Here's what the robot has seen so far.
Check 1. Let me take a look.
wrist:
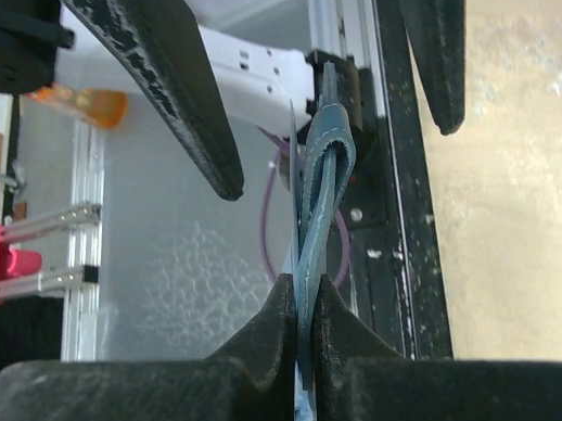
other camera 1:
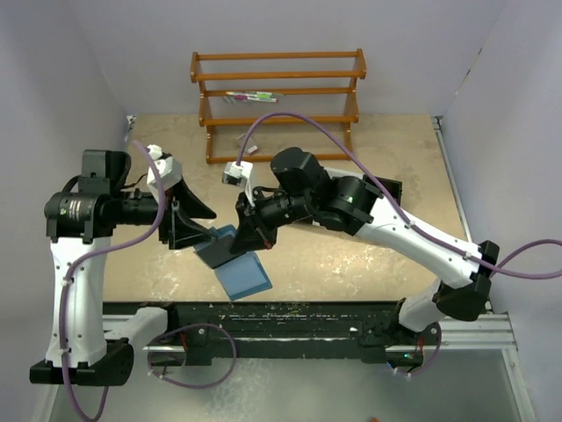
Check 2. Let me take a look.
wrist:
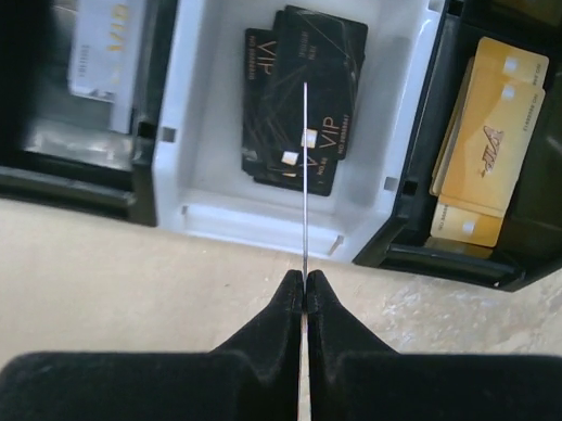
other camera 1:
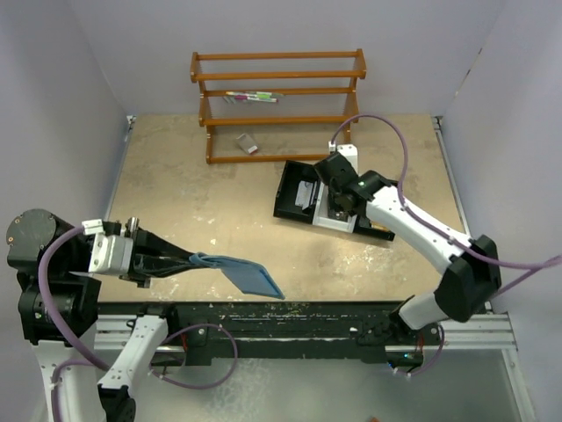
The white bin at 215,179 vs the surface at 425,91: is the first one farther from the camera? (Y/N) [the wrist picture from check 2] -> Y.
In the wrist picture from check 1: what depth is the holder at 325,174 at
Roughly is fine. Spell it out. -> Four inches.
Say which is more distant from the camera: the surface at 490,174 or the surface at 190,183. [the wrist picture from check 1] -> The surface at 190,183.
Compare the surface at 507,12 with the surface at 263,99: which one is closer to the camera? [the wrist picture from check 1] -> The surface at 263,99.
